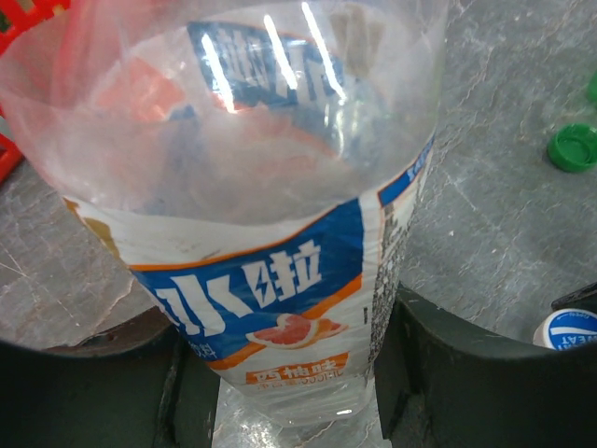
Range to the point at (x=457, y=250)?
Close to 21.5cm.
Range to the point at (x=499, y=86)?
Close to 25.8cm.
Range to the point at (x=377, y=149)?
Close to 5.7cm.
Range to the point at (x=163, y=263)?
Close to 5.8cm.
